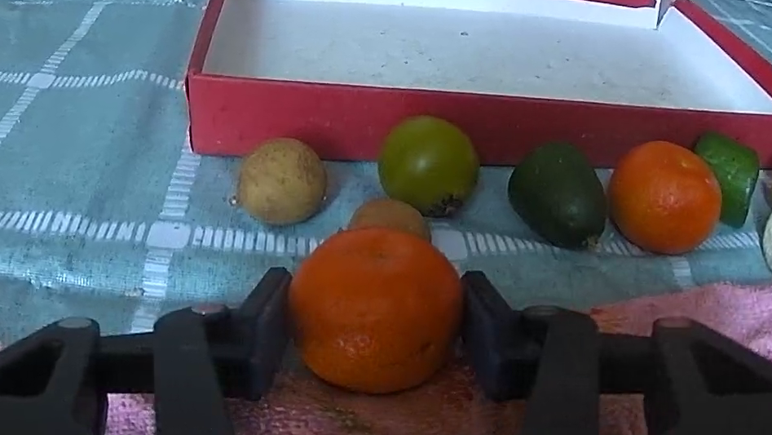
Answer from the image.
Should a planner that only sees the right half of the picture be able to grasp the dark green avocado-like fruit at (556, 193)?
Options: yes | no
yes
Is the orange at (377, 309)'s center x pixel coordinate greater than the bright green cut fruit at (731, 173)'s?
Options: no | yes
no
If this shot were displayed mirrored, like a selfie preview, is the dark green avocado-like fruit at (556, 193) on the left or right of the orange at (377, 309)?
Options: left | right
left
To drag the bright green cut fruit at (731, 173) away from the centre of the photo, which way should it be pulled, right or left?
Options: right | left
right
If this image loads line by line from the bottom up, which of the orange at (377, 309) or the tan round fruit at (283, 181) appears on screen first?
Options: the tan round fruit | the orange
the orange
